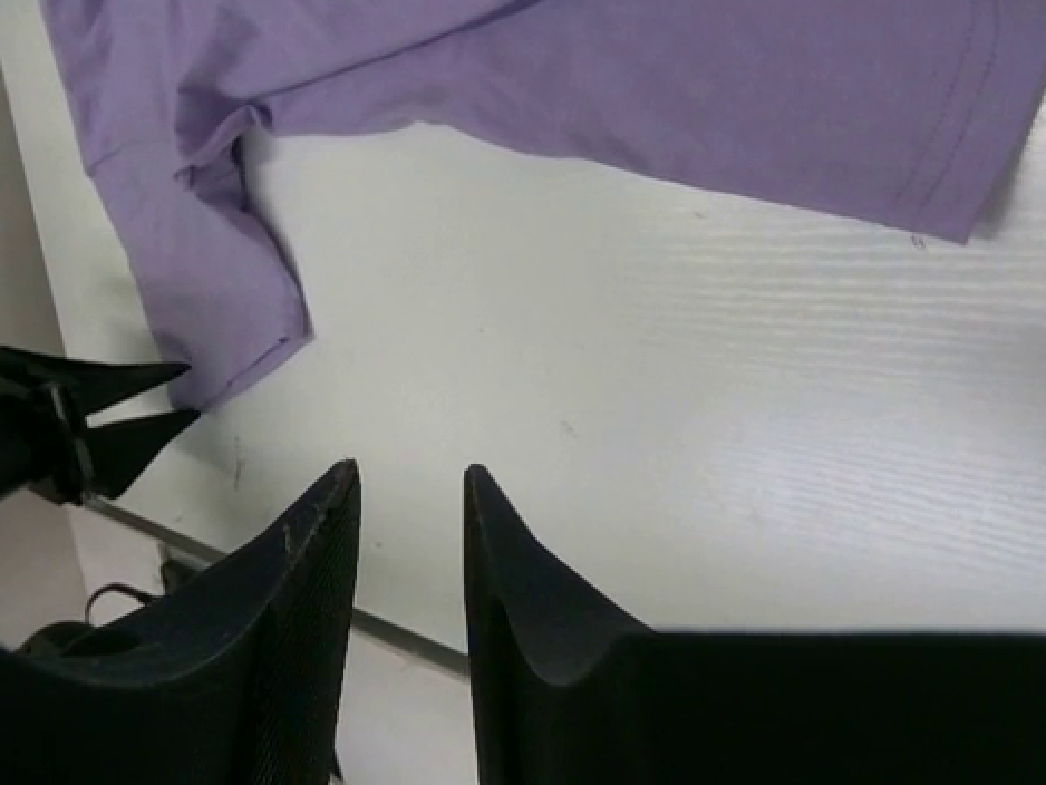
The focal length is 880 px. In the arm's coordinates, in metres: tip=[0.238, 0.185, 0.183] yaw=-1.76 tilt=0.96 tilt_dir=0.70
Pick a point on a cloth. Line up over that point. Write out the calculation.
Cloth: pixel (808, 23)
Spot straight below the gripper: (853, 309)
Offset right in the picture ≈ -0.023 m
Offset up in the picture ≈ 0.079 m
Picture right, in the arm's axes = (cos(yaw), sin(yaw)) = (cos(-1.76), sin(-1.76)) = (-0.188, -0.982)
Picture up, in the arm's axes = (-sin(yaw), cos(yaw)) = (0.982, -0.188)
Move = offset right × picture right + offset up × picture up = -0.023 × (-0.188, -0.982) + 0.079 × (0.982, -0.188) = (0.082, 0.008) m
New position = tip + move = (0.238, 0.185) + (0.082, 0.008) = (0.320, 0.193) m
Length of the move = √(0.082² + 0.008²) = 0.082 m
Lined up before moving (within 0.02 m)? 0.082 ≥ 0.02, so no
